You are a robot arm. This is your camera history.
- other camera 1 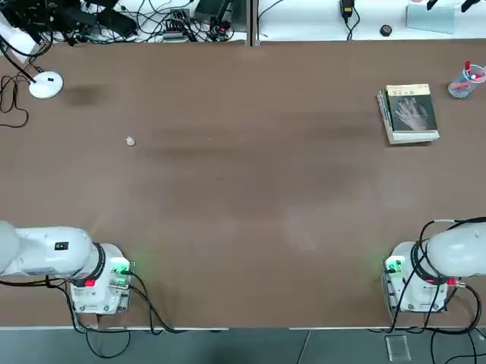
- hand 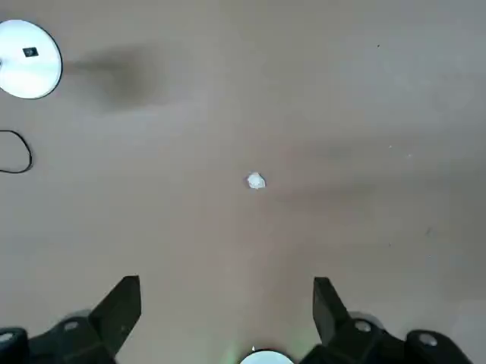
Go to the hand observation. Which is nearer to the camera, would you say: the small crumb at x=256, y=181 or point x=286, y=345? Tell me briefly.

Closer: the small crumb at x=256, y=181

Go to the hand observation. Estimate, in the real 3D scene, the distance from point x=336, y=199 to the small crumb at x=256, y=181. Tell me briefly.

Close to 17.1 cm.

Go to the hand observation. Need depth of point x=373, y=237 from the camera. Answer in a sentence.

It's about 62.8 cm away.

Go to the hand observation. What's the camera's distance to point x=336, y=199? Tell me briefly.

Estimated at 61.1 cm.

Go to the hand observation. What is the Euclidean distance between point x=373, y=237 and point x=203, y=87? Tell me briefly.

approx 47.1 cm

